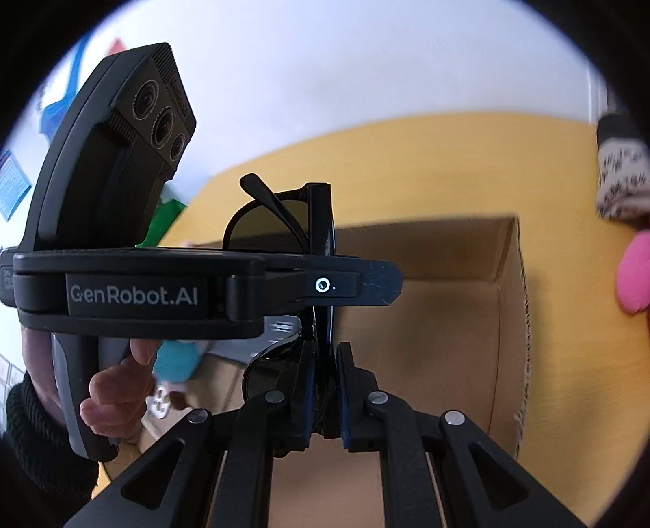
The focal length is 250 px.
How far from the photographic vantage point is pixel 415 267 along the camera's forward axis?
0.722 ft

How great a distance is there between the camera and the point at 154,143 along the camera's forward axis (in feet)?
0.283

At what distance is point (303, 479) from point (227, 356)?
0.556 feet

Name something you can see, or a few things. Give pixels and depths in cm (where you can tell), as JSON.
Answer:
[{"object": "sunglasses", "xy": [284, 228]}, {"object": "box", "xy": [508, 309], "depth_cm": 15.5}]

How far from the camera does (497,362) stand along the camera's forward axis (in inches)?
6.37

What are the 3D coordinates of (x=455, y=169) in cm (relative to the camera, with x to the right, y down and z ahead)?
(20.1, -17.4, 32.5)

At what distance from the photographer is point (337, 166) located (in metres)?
0.465

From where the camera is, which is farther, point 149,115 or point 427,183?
point 427,183

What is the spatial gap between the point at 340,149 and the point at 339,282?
52.4cm

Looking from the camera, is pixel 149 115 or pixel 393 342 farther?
pixel 393 342

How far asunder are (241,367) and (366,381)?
217mm

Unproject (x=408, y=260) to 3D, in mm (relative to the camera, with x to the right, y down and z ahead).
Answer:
(74, -18, 215)

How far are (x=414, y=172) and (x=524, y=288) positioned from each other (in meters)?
0.301

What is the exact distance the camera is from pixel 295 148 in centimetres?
64.0

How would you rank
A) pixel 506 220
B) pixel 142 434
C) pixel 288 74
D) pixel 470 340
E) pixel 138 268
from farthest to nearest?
pixel 288 74, pixel 142 434, pixel 470 340, pixel 506 220, pixel 138 268

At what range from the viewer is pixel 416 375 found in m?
0.190

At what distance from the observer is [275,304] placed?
6.9cm

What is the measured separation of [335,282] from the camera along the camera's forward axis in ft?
0.285
